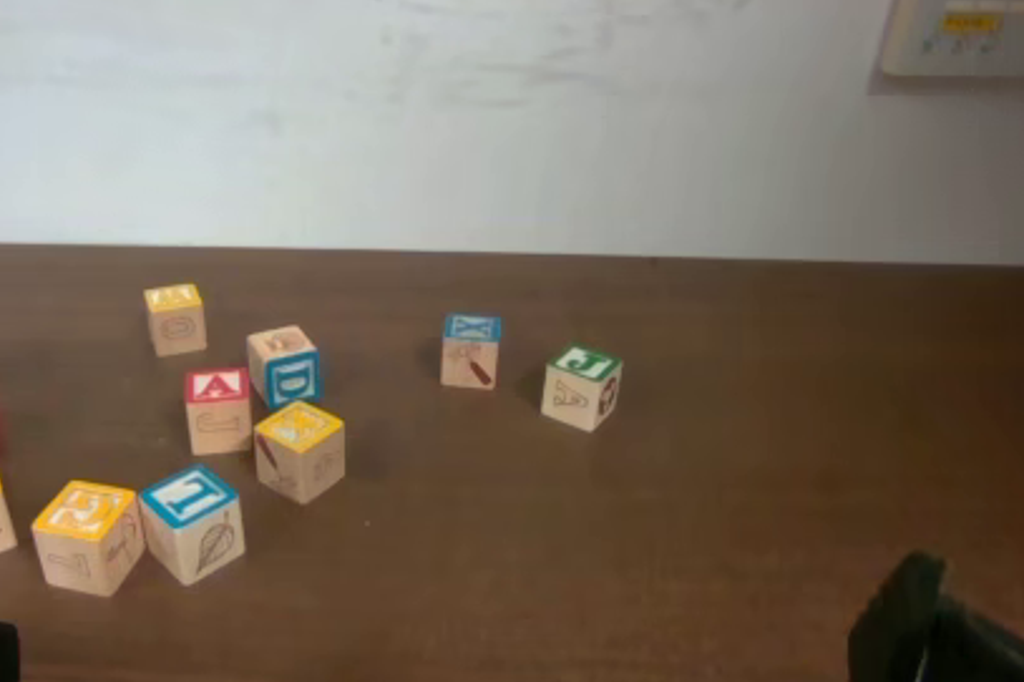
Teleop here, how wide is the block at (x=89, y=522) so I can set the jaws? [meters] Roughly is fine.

0.04 meters

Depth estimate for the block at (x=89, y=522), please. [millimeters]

318 millimeters

